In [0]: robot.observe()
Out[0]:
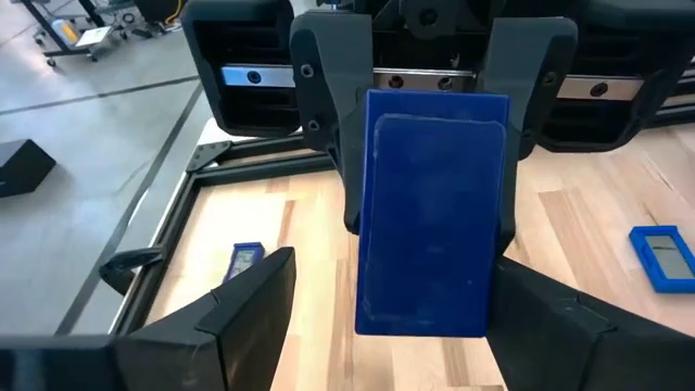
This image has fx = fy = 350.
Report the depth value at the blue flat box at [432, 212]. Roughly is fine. 8 centimetres
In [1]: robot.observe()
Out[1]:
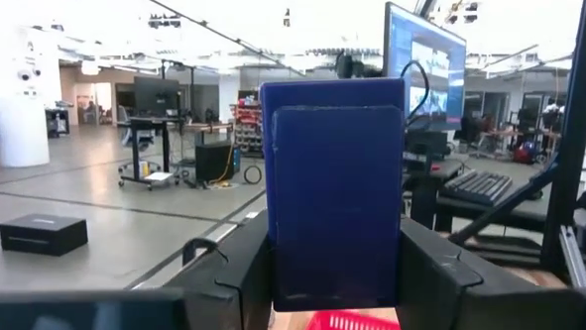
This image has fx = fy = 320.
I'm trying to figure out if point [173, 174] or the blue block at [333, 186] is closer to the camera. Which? the blue block at [333, 186]
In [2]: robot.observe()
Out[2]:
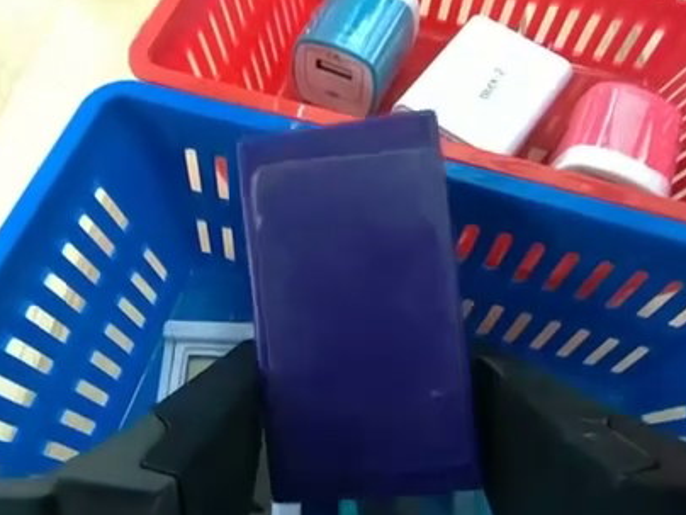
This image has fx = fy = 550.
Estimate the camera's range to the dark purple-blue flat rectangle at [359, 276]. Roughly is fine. 9 centimetres
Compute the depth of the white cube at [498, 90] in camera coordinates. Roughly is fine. 16 centimetres
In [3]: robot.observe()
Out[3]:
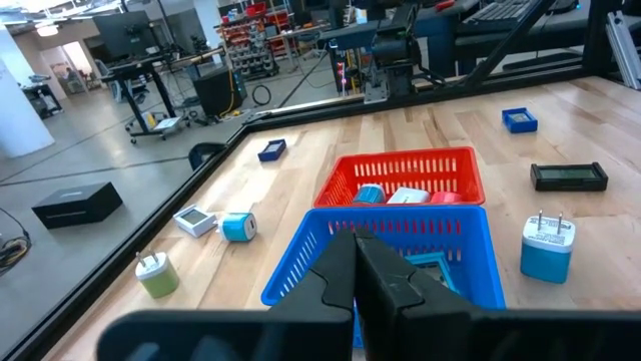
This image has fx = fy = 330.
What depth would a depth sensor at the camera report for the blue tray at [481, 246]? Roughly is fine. 23 centimetres
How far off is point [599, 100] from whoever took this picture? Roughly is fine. 51 centimetres
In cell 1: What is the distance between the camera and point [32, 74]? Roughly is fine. 480 centimetres
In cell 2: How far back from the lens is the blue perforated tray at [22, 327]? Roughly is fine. 10 centimetres
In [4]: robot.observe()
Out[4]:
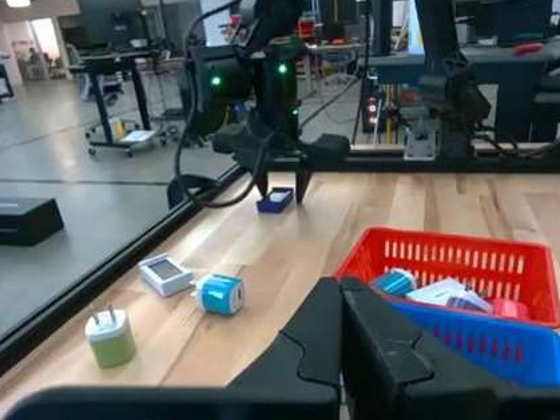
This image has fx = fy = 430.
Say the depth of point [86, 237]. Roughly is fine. 264 centimetres
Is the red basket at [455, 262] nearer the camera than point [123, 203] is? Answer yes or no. yes
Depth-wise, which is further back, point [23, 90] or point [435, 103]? point [23, 90]
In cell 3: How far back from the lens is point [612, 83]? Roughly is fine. 56 centimetres
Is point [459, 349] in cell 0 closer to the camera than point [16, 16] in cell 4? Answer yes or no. yes
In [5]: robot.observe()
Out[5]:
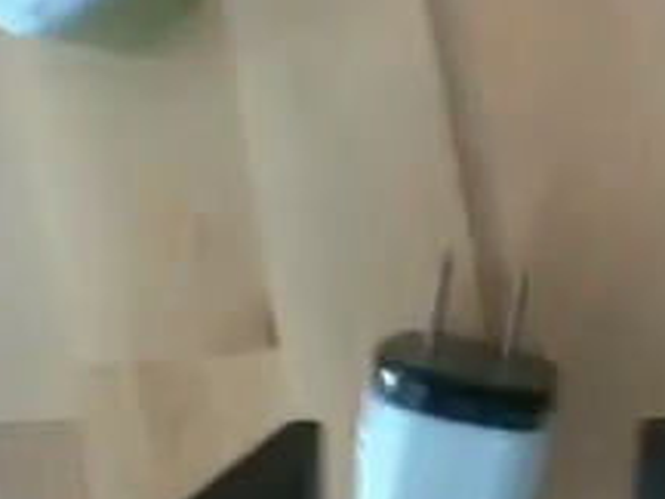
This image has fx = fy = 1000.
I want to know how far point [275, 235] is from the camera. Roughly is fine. 18 centimetres
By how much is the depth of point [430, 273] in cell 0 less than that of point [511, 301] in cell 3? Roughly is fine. 16 centimetres
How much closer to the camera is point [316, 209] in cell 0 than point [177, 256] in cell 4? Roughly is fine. 8 centimetres
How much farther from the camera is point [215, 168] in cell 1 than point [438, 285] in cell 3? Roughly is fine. 447 centimetres
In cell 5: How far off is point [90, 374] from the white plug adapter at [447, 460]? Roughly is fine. 8 centimetres
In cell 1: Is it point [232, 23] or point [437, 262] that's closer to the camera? point [437, 262]
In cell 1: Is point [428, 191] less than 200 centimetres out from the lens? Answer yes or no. yes
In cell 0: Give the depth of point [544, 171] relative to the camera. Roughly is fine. 41 centimetres
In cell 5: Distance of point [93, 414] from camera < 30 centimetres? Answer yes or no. yes
